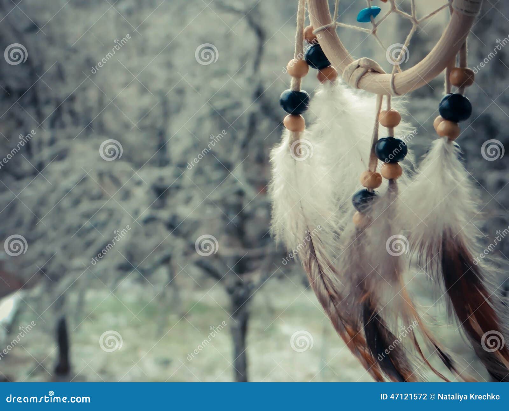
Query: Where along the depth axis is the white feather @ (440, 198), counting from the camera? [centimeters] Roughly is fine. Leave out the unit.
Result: 19
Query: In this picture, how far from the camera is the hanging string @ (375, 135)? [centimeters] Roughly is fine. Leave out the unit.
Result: 21
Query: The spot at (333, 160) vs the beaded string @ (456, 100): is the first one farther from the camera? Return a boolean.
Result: True
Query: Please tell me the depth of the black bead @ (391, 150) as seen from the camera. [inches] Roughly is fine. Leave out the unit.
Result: 8
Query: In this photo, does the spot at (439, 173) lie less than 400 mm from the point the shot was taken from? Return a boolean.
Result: True
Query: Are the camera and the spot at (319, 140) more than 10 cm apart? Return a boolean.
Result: True
